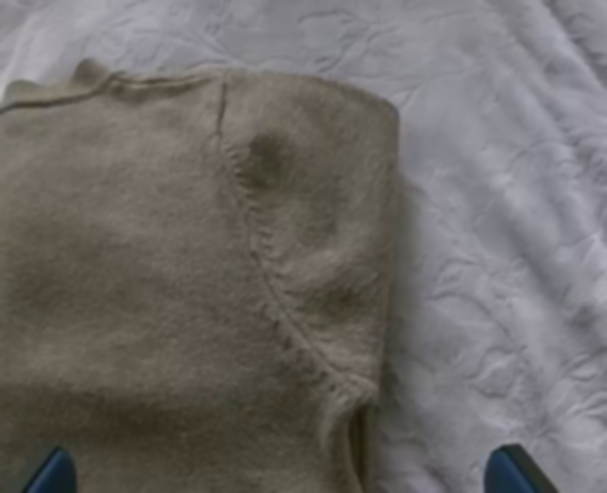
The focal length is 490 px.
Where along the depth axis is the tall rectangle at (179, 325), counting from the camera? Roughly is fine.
The camera is 232 mm from the tall rectangle at (179, 325).
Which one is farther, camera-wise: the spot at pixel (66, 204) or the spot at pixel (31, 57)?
It would be the spot at pixel (31, 57).
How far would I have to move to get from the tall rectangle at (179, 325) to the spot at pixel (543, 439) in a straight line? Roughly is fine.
About 197 mm apart.
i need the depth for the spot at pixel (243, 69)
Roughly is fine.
About 271 mm from the camera.
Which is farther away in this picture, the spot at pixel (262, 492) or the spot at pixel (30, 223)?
The spot at pixel (30, 223) lies farther out.
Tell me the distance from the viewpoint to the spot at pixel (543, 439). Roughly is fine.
The camera is 216 mm from the spot at pixel (543, 439).
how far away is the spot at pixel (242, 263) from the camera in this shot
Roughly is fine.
I'd say 240 mm.
